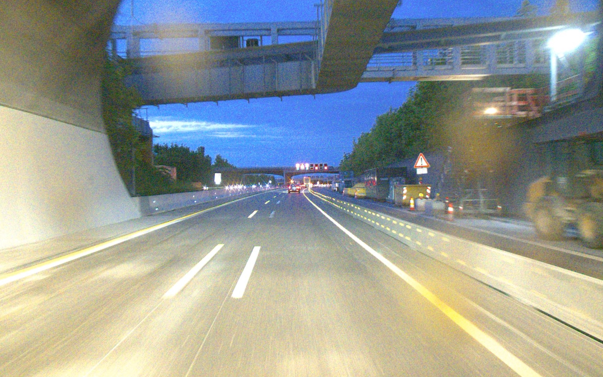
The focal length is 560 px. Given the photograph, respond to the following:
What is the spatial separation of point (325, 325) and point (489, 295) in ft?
9.20

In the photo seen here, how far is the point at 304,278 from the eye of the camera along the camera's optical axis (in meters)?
9.27

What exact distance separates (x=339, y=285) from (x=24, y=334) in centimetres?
435

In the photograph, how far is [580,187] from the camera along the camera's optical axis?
588 inches

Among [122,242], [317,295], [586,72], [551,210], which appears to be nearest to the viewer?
[317,295]

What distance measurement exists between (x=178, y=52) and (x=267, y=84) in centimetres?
709

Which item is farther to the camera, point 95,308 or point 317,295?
point 317,295

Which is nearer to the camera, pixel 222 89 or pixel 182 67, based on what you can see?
pixel 222 89

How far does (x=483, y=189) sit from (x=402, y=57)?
26.2 ft

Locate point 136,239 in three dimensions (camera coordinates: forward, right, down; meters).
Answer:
(15.08, -4.41, 1.29)

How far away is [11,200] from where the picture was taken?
1289cm

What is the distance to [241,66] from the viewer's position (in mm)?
23538

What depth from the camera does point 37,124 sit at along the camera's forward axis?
45.4 feet

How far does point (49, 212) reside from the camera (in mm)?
14772

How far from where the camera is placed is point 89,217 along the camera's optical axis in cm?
1762

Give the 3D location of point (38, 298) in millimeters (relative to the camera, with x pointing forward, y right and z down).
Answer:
(7371, -3443, 1371)

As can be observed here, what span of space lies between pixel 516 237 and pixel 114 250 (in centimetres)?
1075

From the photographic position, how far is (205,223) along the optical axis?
21.0m

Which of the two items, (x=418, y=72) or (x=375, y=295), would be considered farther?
(x=418, y=72)

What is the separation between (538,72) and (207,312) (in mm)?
25070

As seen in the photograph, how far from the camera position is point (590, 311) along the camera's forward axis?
5904 mm

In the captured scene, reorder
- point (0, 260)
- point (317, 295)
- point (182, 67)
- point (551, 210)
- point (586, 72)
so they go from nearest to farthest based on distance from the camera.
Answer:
1. point (317, 295)
2. point (0, 260)
3. point (551, 210)
4. point (586, 72)
5. point (182, 67)

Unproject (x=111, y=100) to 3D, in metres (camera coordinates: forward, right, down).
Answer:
(20.48, -6.94, -3.06)
